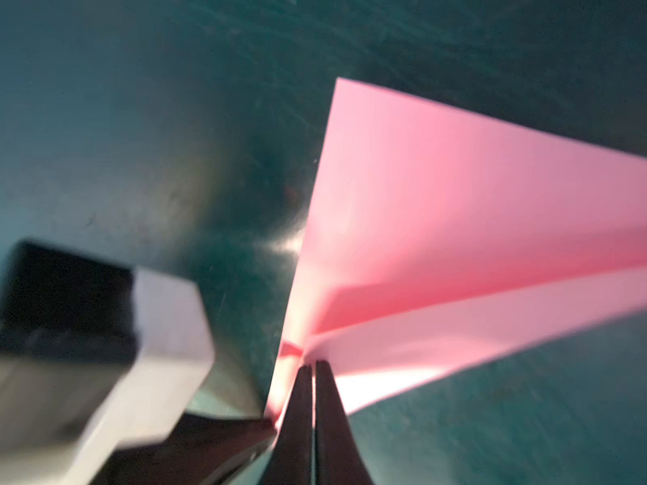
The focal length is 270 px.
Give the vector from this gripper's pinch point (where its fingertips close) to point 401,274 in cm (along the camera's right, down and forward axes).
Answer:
(3.4, -3.5, 0.0)

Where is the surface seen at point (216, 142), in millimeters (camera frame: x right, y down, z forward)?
(-38, -34, 93)

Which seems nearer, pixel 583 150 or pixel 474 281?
pixel 583 150

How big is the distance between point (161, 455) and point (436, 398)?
107 mm

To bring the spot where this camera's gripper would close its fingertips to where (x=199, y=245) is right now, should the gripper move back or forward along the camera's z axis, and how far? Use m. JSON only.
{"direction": "forward", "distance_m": 0.019}

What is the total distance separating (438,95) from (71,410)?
4.12 inches

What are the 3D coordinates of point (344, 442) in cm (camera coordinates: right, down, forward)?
(0.5, 4.3, 6.6)

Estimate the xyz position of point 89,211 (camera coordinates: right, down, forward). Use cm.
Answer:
(-11.5, -1.5, 12.6)

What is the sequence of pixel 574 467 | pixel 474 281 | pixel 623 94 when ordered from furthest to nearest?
pixel 574 467 > pixel 474 281 > pixel 623 94

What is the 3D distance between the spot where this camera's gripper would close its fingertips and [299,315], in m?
0.03

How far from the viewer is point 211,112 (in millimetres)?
89

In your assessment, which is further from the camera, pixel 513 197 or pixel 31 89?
pixel 31 89

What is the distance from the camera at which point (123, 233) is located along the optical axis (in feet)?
0.41

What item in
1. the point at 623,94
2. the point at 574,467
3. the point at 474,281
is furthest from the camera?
the point at 574,467

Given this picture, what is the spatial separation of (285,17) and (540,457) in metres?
0.17

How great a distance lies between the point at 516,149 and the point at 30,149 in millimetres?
197

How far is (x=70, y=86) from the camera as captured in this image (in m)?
0.10

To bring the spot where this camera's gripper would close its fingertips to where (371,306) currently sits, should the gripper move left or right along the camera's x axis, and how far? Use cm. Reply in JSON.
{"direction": "right", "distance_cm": 2.5}

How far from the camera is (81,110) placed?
102 mm

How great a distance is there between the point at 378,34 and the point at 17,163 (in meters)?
0.18

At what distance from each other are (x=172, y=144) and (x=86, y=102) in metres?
0.04

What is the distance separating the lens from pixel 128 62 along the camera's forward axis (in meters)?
0.09

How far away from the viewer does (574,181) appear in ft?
0.24

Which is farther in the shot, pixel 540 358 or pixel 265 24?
pixel 540 358

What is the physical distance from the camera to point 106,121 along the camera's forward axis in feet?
0.33

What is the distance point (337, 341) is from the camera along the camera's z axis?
0.12m

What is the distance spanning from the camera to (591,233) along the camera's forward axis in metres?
0.08
